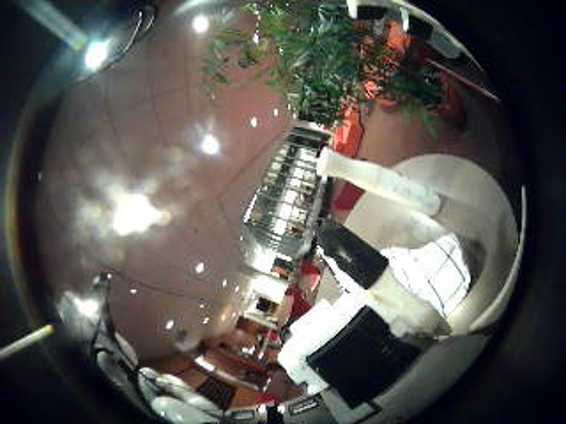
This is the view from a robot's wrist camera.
The distance between the lens and the spot at pixel (170,181) is 186 cm.
Checking the spot at pixel (227,297) against the spot at pixel (365,136), the one with less depth is the spot at pixel (365,136).
Of the spot at pixel (253,188) and the spot at pixel (193,249), the one nearer the lens is the spot at pixel (193,249).
The camera sees the spot at pixel (213,209) at a depth of 318 cm.
Measured point to point, the spot at pixel (269,112) and the spot at pixel (193,249) are 497 cm apart.
From the lens, the spot at pixel (269,112) is about 416 cm away.
Taking depth into account, the spot at pixel (365,136) and the spot at pixel (213,209) are 434 cm apart.
